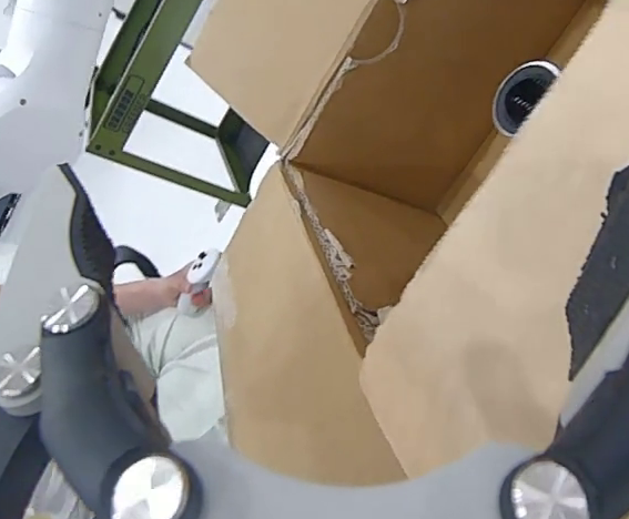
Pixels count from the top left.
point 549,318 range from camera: 16.9 centimetres
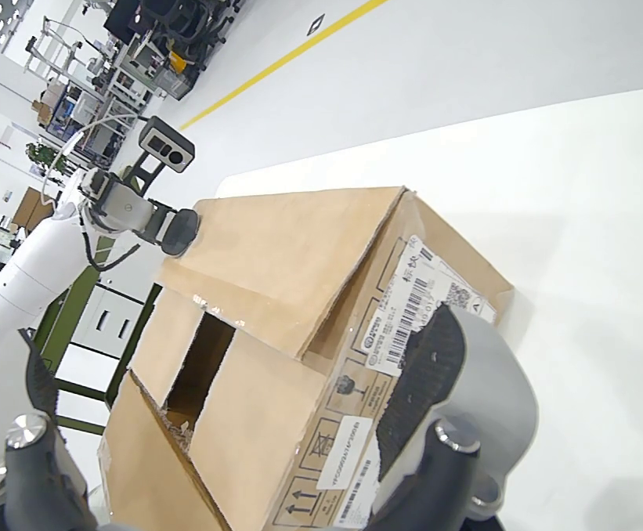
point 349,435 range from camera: 22.8 centimetres
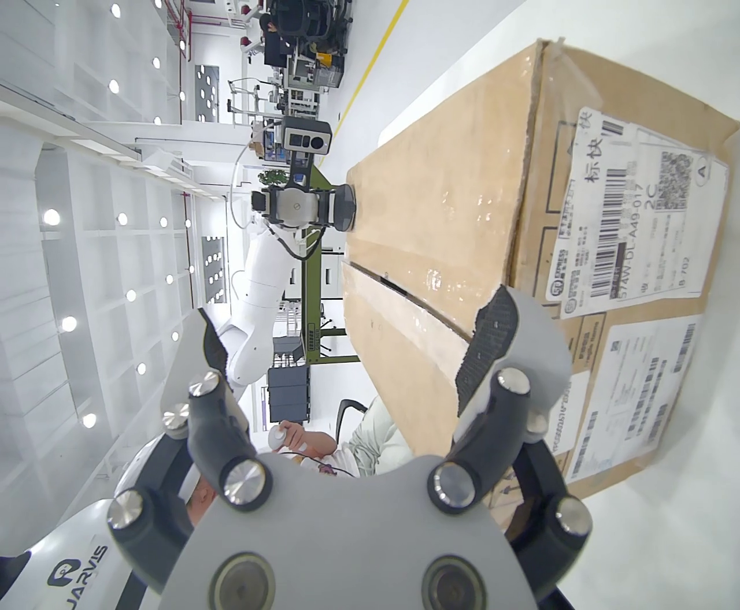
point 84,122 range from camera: 379.8 centimetres
